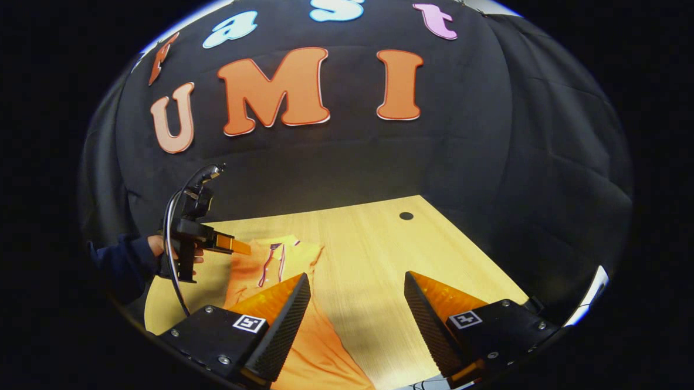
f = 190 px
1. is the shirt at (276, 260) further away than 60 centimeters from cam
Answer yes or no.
No.
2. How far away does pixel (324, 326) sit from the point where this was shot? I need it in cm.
About 26.2 centimeters.
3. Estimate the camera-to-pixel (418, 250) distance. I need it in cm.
About 45.6 centimeters.
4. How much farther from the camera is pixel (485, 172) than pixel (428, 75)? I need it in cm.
About 21.0 centimeters.
